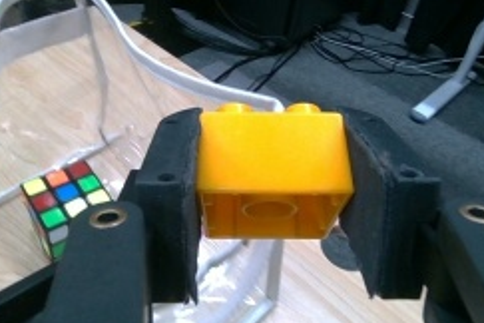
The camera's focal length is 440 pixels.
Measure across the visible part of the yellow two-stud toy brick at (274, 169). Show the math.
Physical size ≈ 3.0 cm
Edges: (274, 112), (274, 238)
Apparent size = 238 - 112 = 126 px
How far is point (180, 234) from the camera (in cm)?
7.4
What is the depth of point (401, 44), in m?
2.052
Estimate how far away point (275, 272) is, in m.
0.328
